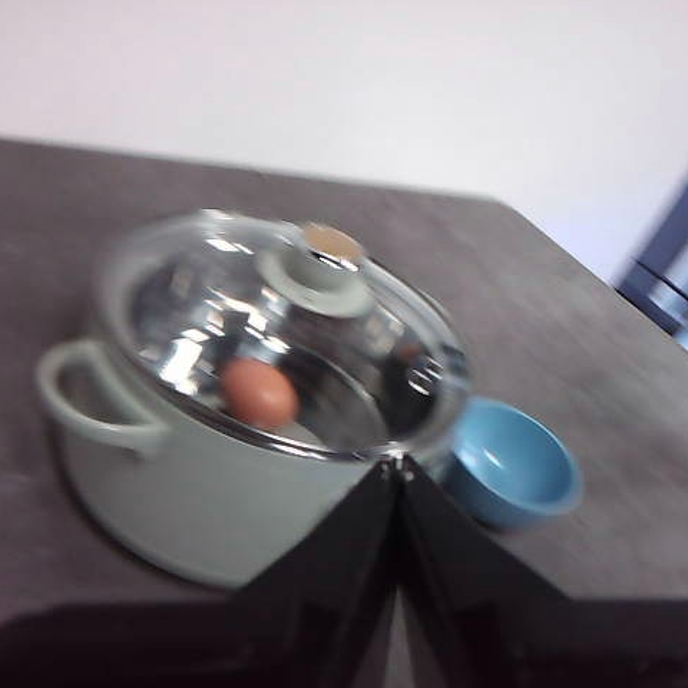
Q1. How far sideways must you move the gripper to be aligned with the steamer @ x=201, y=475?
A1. 0.097m left

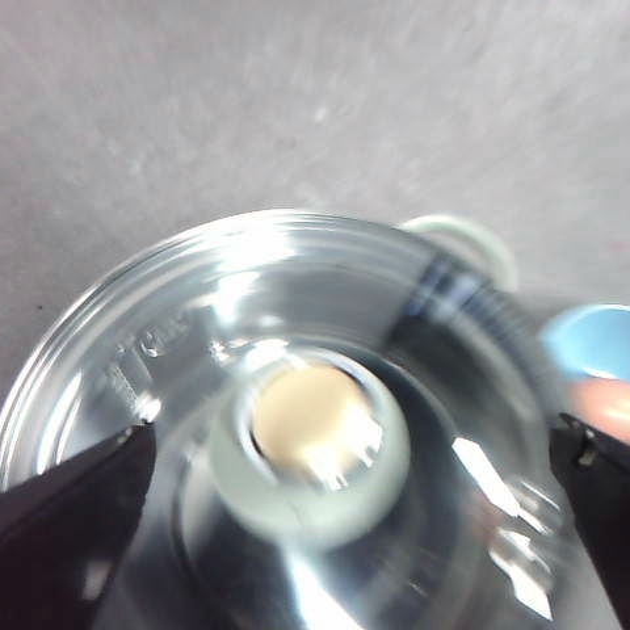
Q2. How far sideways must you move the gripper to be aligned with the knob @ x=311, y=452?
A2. 0.014m left

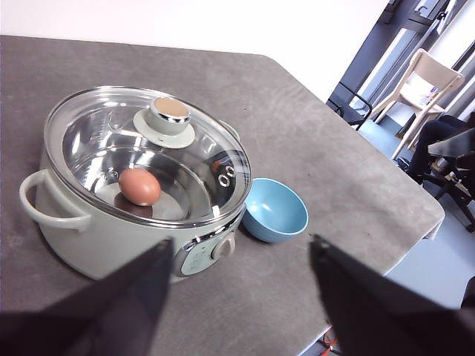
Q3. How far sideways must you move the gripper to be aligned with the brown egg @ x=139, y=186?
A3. 0.126m left

